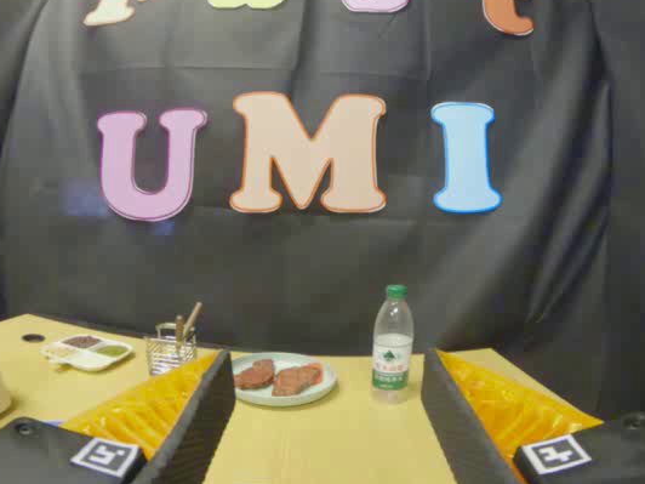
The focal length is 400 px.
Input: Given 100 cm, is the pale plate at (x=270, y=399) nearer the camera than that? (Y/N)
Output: Y
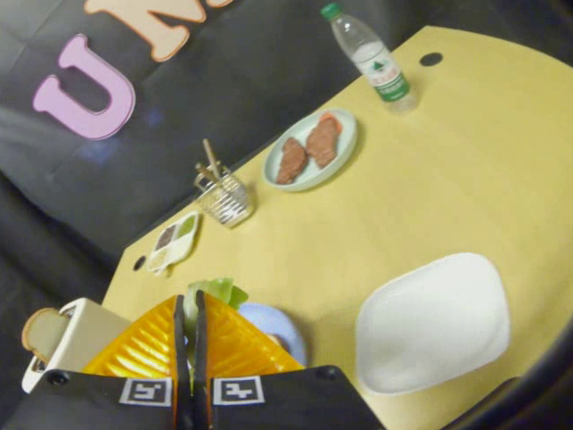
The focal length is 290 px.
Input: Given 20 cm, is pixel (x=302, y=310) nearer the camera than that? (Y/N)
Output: N
